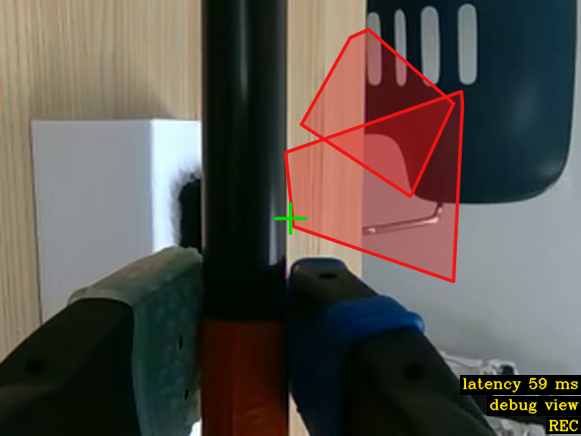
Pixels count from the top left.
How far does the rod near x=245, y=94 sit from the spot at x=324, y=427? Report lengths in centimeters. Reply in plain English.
Straight-line distance, the spot at x=324, y=427 to the rod near x=245, y=94: 4.9 cm.

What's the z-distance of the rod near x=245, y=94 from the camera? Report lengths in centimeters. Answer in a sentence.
Looking through the camera, the rod near x=245, y=94 is about 11.2 cm away.

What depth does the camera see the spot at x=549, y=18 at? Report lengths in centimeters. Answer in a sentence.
The image puts the spot at x=549, y=18 at a depth of 102.5 cm.

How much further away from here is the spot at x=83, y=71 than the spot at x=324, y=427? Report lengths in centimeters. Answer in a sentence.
Subtracting the depth of the spot at x=324, y=427 from that of the spot at x=83, y=71 gives 29.1 cm.

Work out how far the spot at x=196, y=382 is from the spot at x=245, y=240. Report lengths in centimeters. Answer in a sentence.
Going straight from the spot at x=196, y=382 to the spot at x=245, y=240 covers 2.5 cm.

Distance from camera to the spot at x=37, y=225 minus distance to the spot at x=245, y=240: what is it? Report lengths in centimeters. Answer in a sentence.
The difference in camera distance, the spot at x=37, y=225 minus the spot at x=245, y=240, is 25.6 cm.

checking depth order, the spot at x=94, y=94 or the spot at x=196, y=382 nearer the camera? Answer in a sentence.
Of the spot at x=94, y=94 and the spot at x=196, y=382, nearest the camera position is the spot at x=196, y=382.

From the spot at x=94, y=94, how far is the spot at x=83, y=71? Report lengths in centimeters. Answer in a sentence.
The spot at x=94, y=94 and the spot at x=83, y=71 sit about 1.3 cm from each other.

